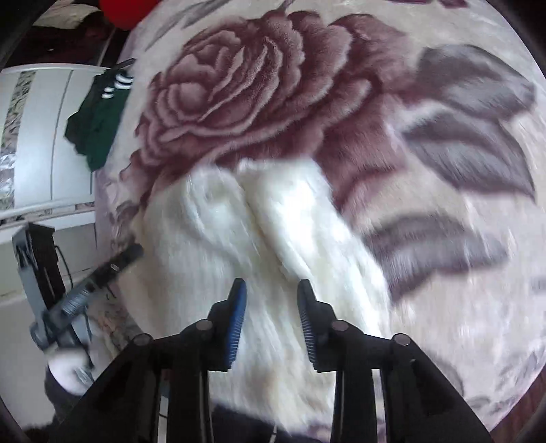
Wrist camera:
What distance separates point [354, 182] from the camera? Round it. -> 25cm
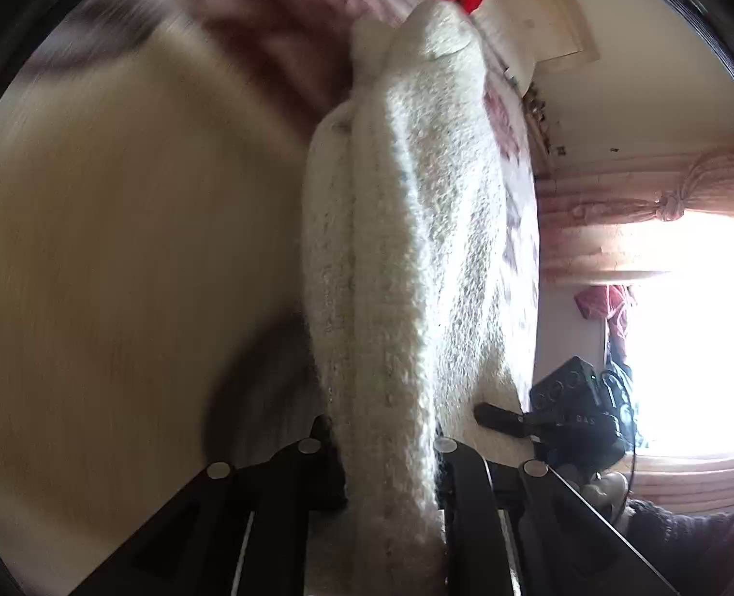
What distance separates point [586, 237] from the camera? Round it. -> 124cm
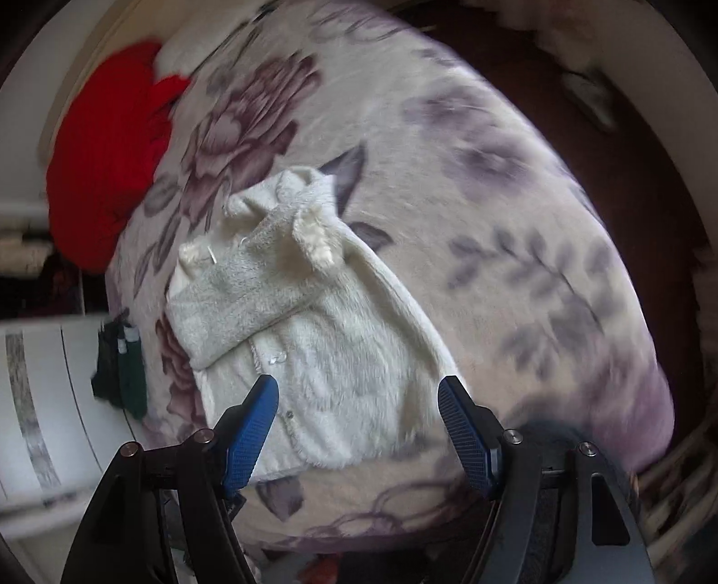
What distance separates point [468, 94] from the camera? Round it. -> 36cm
